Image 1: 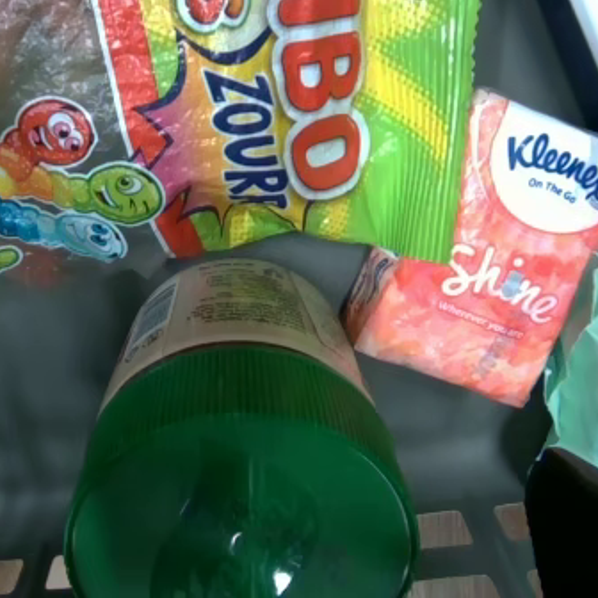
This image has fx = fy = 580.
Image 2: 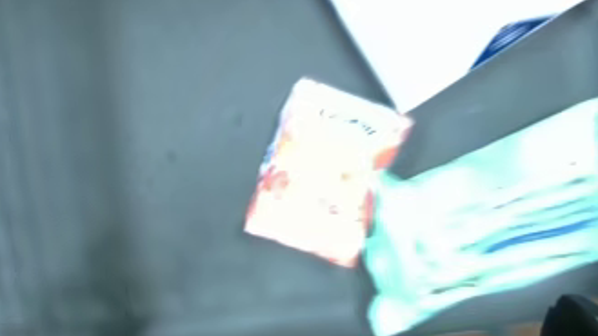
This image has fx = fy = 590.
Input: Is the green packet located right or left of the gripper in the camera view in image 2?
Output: Right.
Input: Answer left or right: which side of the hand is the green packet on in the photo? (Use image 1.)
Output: Left.
